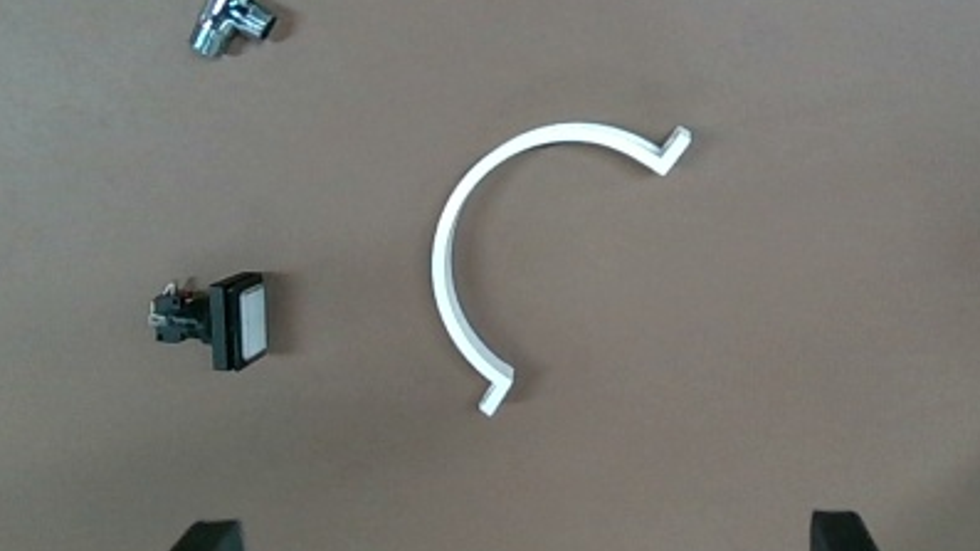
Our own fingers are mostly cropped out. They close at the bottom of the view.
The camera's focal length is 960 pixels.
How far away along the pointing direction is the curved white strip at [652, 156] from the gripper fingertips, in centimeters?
37.4 cm
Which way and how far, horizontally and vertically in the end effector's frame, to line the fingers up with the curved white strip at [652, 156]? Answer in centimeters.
right 4.3 cm / up 3.9 cm
